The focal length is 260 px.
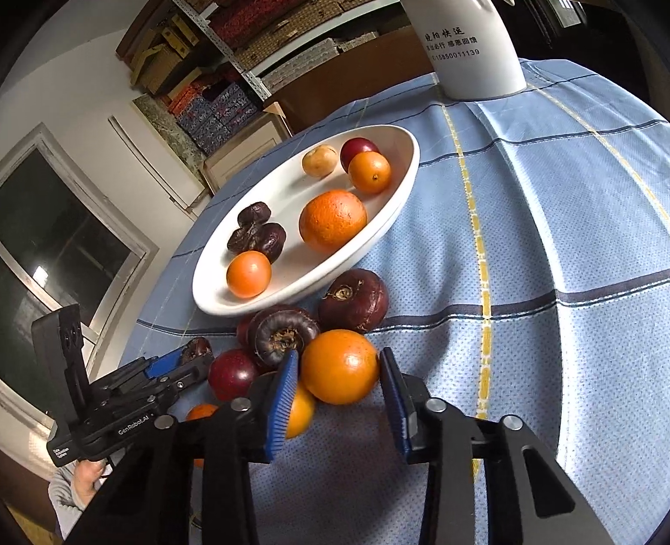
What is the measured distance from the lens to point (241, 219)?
0.956 ft

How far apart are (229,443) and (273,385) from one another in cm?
3.4

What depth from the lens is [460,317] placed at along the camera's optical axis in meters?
0.12

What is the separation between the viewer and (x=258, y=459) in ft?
0.20

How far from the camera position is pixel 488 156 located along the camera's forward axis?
0.18m

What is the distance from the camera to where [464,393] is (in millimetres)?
96

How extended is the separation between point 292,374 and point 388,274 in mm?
89

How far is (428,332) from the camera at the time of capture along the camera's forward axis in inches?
4.95

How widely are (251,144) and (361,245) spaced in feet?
4.28

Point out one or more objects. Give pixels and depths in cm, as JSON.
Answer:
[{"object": "orange", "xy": [340, 367], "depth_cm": 10.6}, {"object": "red plum", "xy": [233, 374], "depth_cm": 13.6}]

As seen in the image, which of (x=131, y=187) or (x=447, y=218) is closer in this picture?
(x=447, y=218)

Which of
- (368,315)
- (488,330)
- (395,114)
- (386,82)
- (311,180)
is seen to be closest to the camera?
(488,330)

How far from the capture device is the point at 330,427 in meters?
0.12

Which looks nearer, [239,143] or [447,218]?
[447,218]

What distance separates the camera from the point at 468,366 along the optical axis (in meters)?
0.10

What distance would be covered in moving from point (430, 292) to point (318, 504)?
128 millimetres

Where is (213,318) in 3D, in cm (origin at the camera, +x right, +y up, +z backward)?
(-13.0, -4.8, -25.8)

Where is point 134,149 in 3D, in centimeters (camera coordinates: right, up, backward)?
(-111.5, 70.5, -103.9)
